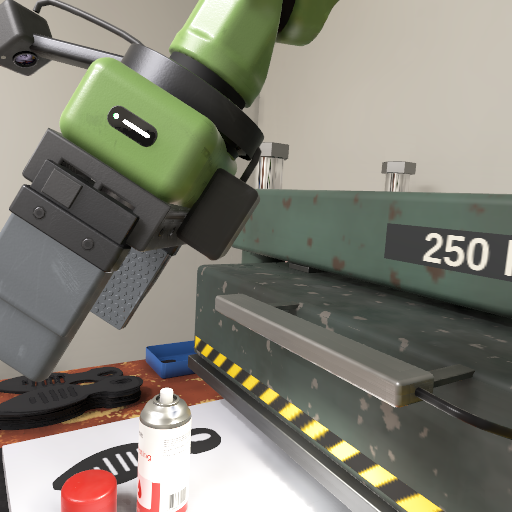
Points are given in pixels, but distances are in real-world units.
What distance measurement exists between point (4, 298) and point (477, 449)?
0.370 meters

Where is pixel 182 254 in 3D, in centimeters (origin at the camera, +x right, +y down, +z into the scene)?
(-33.1, -0.7, 198.8)

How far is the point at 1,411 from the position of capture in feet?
2.547

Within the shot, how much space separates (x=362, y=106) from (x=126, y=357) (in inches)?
54.72

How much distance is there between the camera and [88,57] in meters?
0.206

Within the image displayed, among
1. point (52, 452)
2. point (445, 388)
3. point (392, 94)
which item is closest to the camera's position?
point (445, 388)

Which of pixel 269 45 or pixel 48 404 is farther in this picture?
pixel 48 404

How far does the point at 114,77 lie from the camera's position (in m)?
0.154

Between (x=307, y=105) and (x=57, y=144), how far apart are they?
174.3cm

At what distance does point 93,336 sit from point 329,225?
1411mm

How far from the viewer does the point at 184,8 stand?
1.839 metres

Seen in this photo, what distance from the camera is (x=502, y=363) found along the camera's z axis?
380mm

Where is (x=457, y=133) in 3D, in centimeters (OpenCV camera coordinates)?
(55.9, -34.0, 122.6)

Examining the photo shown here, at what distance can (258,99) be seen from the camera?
2.081 metres

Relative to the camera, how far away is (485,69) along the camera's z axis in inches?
45.50

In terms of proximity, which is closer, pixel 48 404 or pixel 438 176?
pixel 48 404

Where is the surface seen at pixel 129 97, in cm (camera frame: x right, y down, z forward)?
(-4.4, -5.5, 15.4)

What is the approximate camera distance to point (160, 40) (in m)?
1.805

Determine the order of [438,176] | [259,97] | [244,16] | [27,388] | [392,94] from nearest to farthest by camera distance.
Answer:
[244,16] → [27,388] → [438,176] → [392,94] → [259,97]

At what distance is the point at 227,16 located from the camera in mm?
177

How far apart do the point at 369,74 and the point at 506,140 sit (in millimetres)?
560

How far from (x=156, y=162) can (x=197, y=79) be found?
3.8 centimetres

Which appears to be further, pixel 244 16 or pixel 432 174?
pixel 432 174
